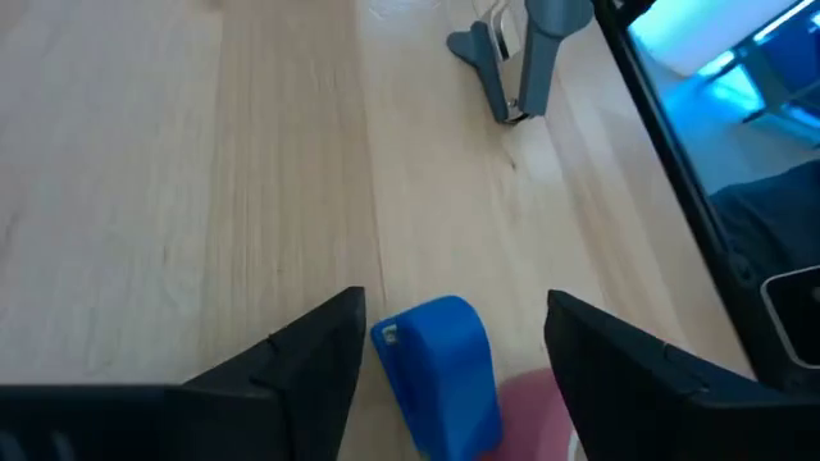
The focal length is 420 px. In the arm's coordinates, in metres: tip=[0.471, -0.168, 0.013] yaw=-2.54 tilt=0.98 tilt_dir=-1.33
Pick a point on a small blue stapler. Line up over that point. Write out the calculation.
Small blue stapler: pixel (441, 365)
Spot straight below the gripper: (427, 321)
Error right in the image ~ -0.011 m (measured parallel to the ground, though from here the point appears right of the landing spot)
Error up in the image ~ -0.019 m
Image right, in the arm's axes = (cos(yaw), sin(yaw)) = (cos(-2.54), sin(-2.54)) = (-0.824, -0.566)
Image up, in the arm's axes = (-sin(yaw), cos(yaw)) = (0.566, -0.824)
Move = error right * image right + error up * image up = -0.011 * (-0.824, -0.566) + (-0.019) * (0.566, -0.824) = (-0.002, 0.022) m
Goal = tip + move = (0.471, -0.168) + (-0.002, 0.022) = (0.469, -0.146) m
Distance to move = sqrt((-0.002)**2 + 0.022**2) = 0.022 m
Already lined up (within 0.02 m)? 0.022 >= 0.02, so no
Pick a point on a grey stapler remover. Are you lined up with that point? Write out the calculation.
Grey stapler remover: pixel (538, 71)
Spot straight below the gripper: (427, 321)
Error right in the image ~ 0.035 m
Error up in the image ~ 0.099 m
Image right, in the arm's axes = (cos(yaw), sin(yaw)) = (cos(-2.54), sin(-2.54)) = (-0.824, -0.566)
Image up, in the arm's axes = (-sin(yaw), cos(yaw)) = (0.566, -0.824)
Move = error right * image right + error up * image up = 0.035 * (-0.824, -0.566) + 0.099 * (0.566, -0.824) = (0.027, -0.101) m
Goal = tip + move = (0.471, -0.168) + (0.027, -0.101) = (0.498, -0.269) m
Distance to move = sqrt(0.027**2 + (-0.101)**2) = 0.105 m
Lined up (within 0.02 m)? 0.105 >= 0.02, so no
